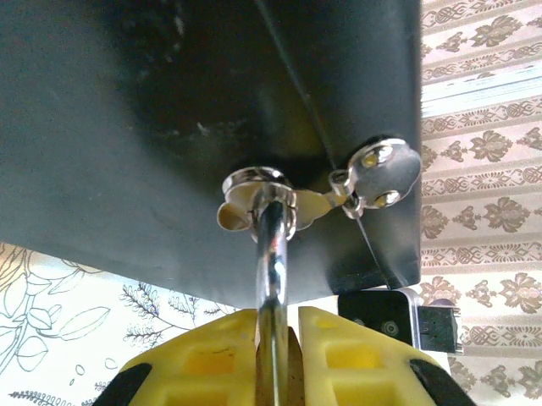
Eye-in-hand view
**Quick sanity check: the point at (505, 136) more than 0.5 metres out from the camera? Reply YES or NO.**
YES

